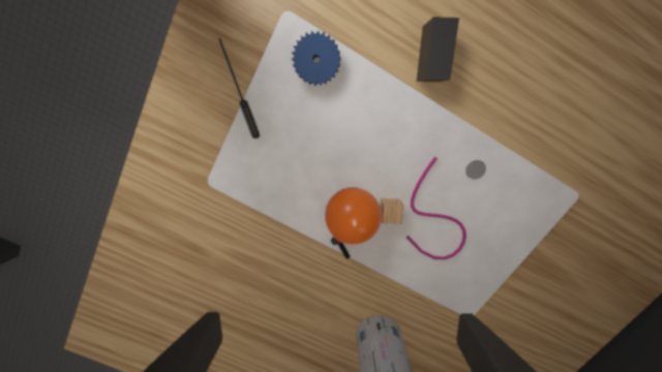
> Can you estimate how far the coin @ (476,169) is from the bolt @ (341,247)?
Somewhere around 0.192 m.
> How far apart, point to point, are the cube @ (392,211) and the screwdriver @ (243,102)?
roughly 0.212 m
> Depth of the point at (524,206) from the viewer?
0.346 m, roughly.
> Estimate depth: the cube @ (392,211).
Depth: 0.324 m.
> Which object, the screwdriver @ (243,102) or the point at (53,203), has more distance to the camera?
It's the point at (53,203).
> which is nearer, the ball @ (353,215) or the bolt @ (341,247)
The ball, it seems.
